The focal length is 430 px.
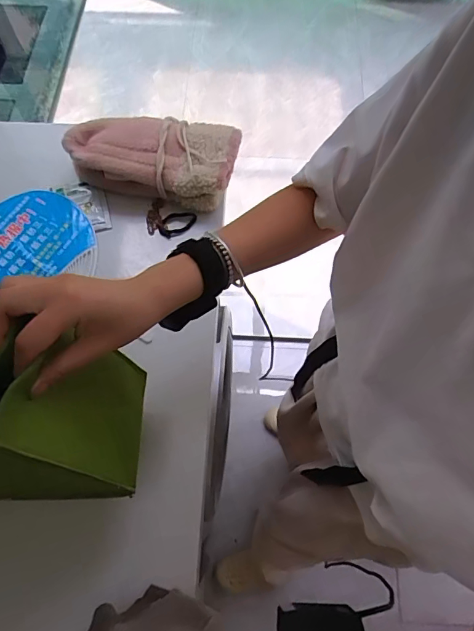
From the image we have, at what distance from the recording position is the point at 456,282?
0.282 meters

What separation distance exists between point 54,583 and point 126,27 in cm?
237.0

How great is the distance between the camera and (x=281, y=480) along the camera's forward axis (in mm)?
1382

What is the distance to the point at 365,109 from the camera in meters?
0.362

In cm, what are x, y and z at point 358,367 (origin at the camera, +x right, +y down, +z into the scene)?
(12.0, 5.1, 42.6)

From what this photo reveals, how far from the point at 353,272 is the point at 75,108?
188.4cm

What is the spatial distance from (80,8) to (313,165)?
2.547m

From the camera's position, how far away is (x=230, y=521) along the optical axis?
129.0 centimetres

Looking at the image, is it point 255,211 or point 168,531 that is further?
point 168,531

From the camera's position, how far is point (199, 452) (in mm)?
534

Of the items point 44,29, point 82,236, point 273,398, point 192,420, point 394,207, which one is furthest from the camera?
point 44,29

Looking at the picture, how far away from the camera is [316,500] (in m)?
0.700

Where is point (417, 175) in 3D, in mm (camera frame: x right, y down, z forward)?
(128, -100, 307)

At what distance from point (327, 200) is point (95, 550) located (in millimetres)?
443

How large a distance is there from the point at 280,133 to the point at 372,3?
1038mm

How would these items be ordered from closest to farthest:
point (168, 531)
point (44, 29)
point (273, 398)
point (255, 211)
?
point (255, 211) → point (168, 531) → point (273, 398) → point (44, 29)

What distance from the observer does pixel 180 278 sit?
1.176 ft

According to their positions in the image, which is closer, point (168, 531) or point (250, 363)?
point (168, 531)

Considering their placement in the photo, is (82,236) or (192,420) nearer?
(192,420)

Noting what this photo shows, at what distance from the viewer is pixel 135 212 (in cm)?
64.0

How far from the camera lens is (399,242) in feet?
1.090

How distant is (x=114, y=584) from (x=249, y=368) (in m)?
1.019

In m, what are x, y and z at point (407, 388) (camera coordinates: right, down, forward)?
(0.132, 0.056, 0.333)
